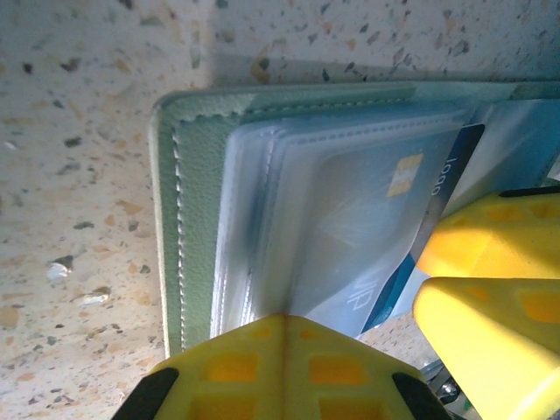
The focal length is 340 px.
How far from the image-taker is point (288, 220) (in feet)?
0.235

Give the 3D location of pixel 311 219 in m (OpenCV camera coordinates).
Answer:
(0.007, 0.002, 0.075)

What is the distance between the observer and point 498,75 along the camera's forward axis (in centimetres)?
9.5

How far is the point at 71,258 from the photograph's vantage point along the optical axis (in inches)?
2.44

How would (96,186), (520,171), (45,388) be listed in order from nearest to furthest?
(96,186), (45,388), (520,171)

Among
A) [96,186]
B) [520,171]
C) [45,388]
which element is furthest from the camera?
[520,171]

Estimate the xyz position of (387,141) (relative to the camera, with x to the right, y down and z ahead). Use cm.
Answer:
(2.3, -1.5, 7.4)

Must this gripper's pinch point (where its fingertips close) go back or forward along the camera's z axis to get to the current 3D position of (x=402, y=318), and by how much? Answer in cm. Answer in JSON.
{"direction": "forward", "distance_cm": 8.4}

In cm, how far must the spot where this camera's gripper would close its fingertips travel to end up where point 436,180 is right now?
6.1

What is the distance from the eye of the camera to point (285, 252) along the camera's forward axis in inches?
3.01

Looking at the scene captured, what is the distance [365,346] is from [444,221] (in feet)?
0.209

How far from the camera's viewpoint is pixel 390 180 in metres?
0.083

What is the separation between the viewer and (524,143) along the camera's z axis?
0.118 meters

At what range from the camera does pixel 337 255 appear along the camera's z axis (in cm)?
8.8

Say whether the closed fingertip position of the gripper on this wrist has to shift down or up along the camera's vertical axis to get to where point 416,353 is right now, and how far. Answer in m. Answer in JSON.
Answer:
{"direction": "down", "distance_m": 0.068}

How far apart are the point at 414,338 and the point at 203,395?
0.190 m

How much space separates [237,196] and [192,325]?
3.9 centimetres

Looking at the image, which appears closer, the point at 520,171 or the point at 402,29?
the point at 402,29

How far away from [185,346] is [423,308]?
6.8 centimetres

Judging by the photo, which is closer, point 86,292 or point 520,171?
point 86,292

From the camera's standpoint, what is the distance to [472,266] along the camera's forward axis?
4.54 inches

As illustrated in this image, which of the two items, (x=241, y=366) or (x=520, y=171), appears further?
(x=520, y=171)

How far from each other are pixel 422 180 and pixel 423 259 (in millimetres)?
42

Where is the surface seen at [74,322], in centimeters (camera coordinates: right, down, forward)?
(-4.3, 2.4, 7.1)

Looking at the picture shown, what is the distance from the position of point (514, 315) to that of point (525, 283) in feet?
0.038

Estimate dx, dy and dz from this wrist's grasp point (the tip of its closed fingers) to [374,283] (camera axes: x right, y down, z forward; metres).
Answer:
(0.030, -0.010, 0.018)

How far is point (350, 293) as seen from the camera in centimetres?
10.5
